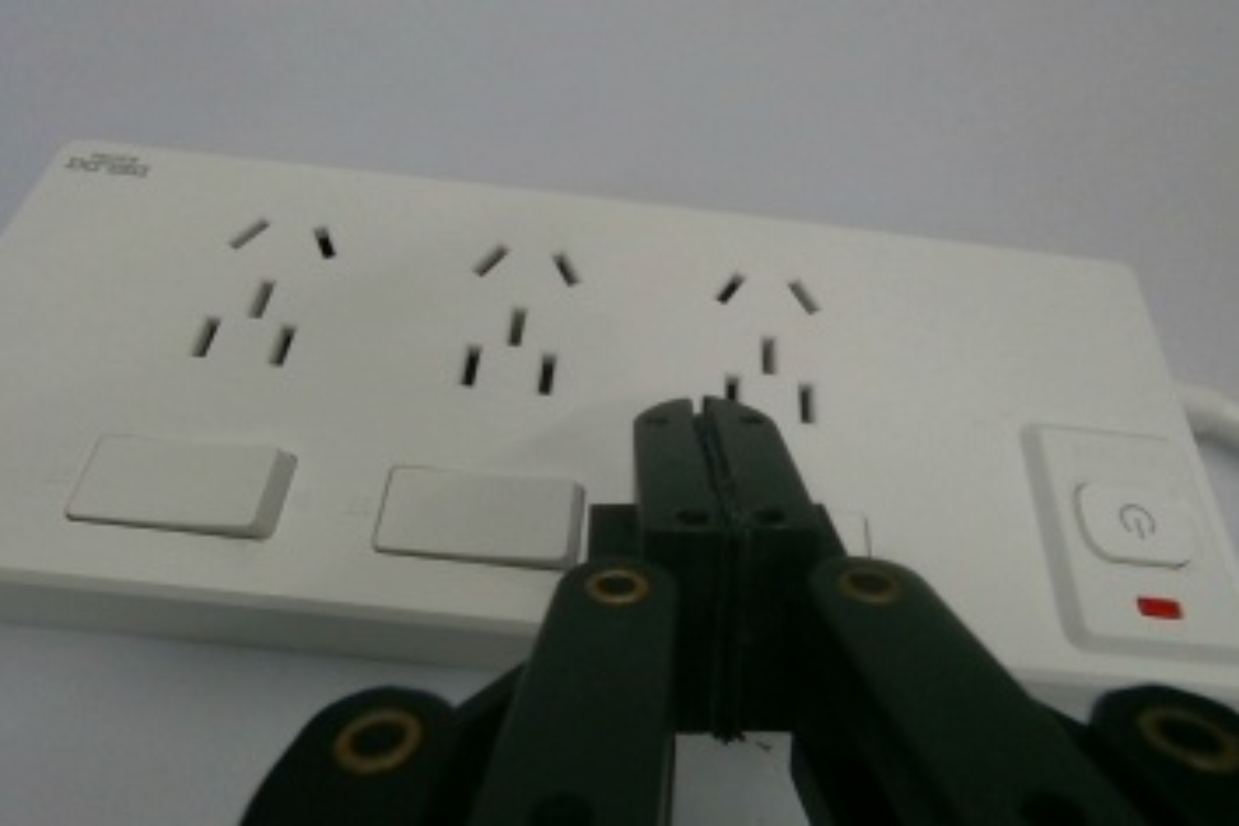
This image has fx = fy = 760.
Which way would a fan aimed from the white power strip near 278,390 at the power button near 1135,519 push the air, left or right as seen by the camera?
right
Which way, right or left in the camera view, would the power button near 1135,519 need to slide to close the horizontal gap with the white power strip near 278,390?
left
